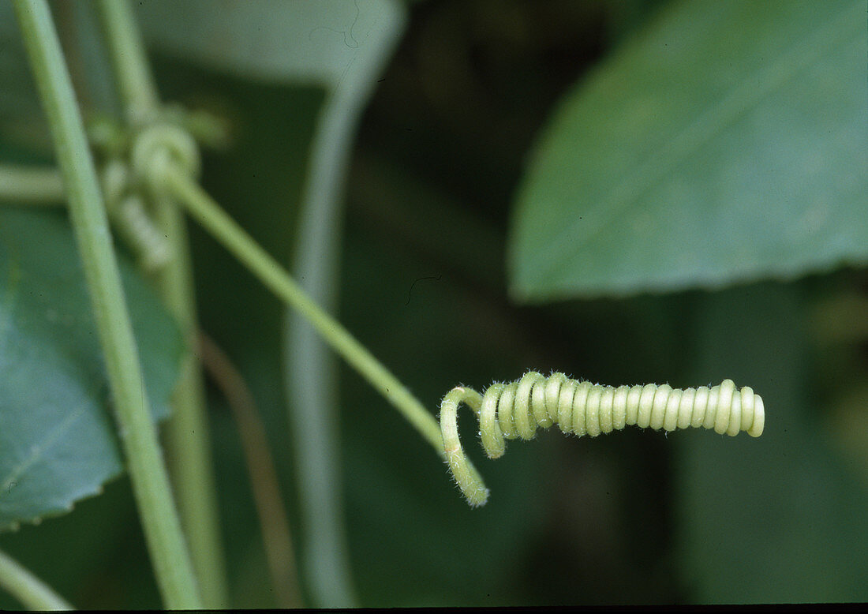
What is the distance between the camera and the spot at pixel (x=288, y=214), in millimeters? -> Estimated at 143 millimeters.
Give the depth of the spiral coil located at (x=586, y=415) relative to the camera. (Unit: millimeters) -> 89 millimeters, roughly.
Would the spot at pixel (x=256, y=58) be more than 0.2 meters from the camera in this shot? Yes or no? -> no
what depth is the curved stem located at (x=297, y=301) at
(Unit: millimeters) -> I'd say 108 millimeters.
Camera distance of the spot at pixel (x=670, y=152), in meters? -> That's 0.123 meters.
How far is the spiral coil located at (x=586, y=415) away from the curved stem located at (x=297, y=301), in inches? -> Close to 1.2 inches.
